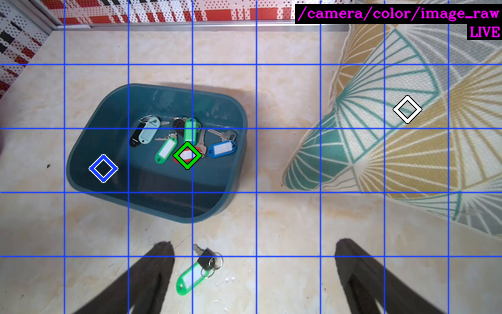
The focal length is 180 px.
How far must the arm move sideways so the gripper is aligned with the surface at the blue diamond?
246 mm left
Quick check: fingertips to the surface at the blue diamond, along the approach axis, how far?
About 184 mm
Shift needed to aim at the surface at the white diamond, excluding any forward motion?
119 mm right; 56 mm up
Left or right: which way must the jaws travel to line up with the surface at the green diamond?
Left
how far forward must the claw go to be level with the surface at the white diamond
About 74 mm
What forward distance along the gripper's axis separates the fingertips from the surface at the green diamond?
About 198 mm
